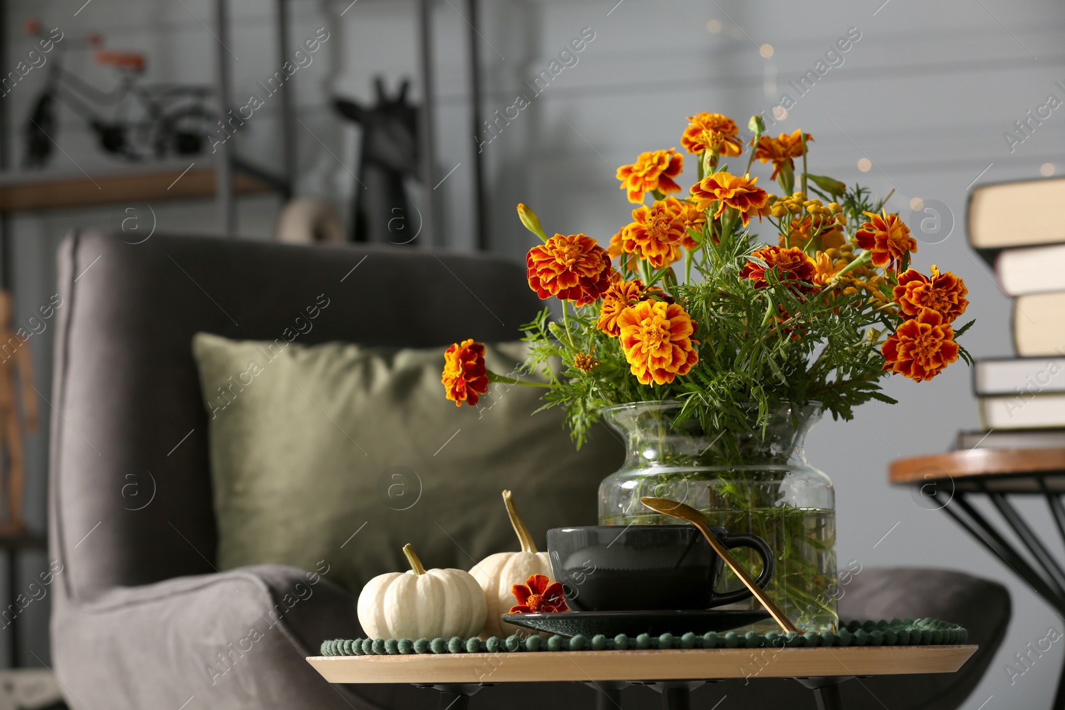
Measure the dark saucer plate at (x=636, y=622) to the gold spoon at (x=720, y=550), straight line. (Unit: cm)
Looks like 6.3 centimetres.
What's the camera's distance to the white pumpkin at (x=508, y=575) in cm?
The white pumpkin at (x=508, y=575) sits about 104.4 centimetres away.
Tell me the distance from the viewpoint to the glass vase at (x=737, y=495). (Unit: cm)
I'd say 96.9 centimetres.
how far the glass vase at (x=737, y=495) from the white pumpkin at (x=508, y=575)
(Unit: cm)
Around 16.8 centimetres, point to point.
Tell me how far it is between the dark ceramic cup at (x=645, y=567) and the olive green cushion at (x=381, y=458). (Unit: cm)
58.7 centimetres
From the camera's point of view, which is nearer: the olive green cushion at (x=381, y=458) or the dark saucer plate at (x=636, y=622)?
The dark saucer plate is the nearer one.
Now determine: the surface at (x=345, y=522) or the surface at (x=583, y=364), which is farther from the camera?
I'd go with the surface at (x=345, y=522).
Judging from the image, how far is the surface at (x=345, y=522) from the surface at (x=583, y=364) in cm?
roughly 51.8 centimetres
